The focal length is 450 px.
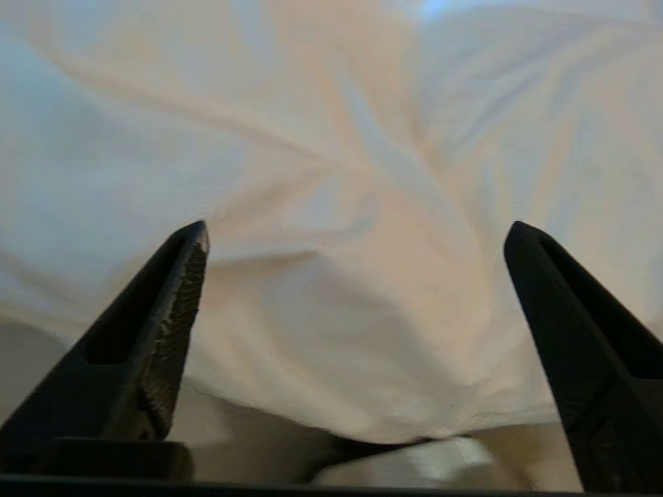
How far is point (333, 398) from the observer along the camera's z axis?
0.354 metres

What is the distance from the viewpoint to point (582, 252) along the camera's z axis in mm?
398

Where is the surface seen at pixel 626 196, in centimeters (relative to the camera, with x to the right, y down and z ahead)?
(27.5, -4.9, 42.5)

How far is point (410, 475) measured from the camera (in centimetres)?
37.0

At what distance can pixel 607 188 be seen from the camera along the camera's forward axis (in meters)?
0.419

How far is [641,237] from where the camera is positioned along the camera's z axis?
1.408 feet

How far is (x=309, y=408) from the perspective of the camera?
0.348 meters

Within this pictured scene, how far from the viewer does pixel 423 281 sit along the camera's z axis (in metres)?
0.326

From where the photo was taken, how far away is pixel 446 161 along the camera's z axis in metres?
0.368

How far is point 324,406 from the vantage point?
0.354m
